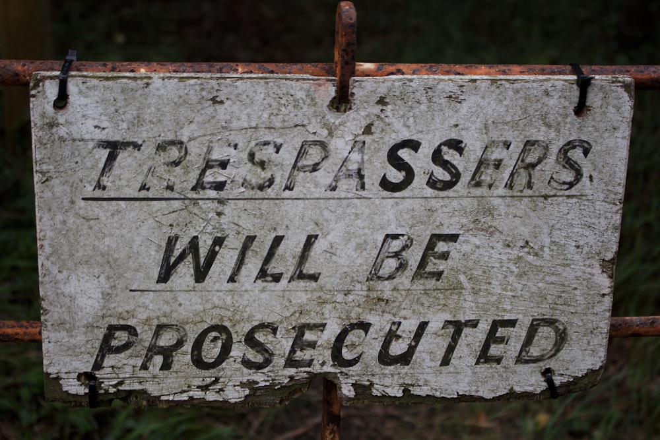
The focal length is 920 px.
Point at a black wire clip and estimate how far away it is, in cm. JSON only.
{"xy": [63, 80], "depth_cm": 77.0}
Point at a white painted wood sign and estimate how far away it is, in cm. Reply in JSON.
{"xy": [327, 235], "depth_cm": 80.9}
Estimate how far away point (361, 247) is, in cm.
81.2
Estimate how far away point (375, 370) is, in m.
0.831
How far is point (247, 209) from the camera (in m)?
0.801
